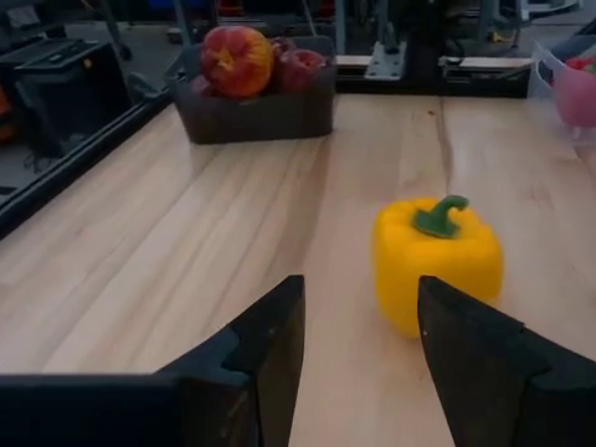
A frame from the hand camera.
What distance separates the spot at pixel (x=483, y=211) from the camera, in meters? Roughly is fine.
0.34 m
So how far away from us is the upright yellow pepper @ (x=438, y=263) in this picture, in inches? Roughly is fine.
8 in
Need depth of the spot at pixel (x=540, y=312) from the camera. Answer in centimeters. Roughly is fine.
25 cm
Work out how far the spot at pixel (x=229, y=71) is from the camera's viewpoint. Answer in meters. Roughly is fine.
0.42 m
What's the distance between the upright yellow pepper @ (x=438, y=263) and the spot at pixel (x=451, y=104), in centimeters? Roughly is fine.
40 cm
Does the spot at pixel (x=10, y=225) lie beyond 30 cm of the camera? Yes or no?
yes
